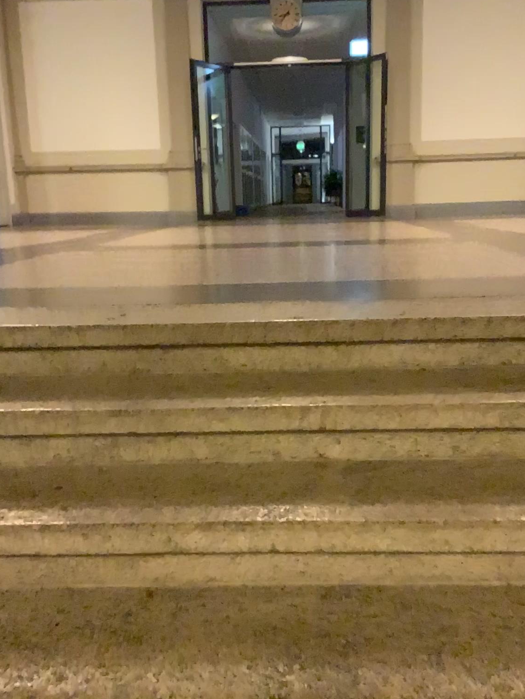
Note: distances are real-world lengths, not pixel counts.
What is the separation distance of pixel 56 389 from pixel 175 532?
2.32 feet

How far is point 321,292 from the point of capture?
248 centimetres

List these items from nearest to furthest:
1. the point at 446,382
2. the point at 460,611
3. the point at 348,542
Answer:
the point at 460,611 < the point at 348,542 < the point at 446,382

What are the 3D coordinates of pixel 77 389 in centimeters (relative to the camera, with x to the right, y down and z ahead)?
(-51, 11, 206)

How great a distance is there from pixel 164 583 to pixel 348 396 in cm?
63

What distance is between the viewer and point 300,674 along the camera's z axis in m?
1.25

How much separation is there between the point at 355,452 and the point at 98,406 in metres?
0.65

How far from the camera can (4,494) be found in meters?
1.73

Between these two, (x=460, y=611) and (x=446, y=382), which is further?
(x=446, y=382)

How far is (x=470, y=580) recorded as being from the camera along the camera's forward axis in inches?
59.6

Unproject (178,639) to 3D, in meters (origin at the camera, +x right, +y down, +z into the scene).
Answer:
(-0.15, 0.54, 1.36)

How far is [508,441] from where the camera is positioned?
1783 mm

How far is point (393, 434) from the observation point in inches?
71.4

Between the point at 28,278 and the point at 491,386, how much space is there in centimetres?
190

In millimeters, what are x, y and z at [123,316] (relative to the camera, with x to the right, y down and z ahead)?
(-414, -98, 2205)

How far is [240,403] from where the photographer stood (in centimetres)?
183

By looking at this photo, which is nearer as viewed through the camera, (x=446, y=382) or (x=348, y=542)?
(x=348, y=542)

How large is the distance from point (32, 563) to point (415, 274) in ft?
6.60

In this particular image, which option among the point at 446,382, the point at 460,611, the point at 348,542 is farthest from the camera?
the point at 446,382

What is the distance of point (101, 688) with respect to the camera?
124 centimetres

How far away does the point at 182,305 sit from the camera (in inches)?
89.4

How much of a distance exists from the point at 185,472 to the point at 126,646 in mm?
512
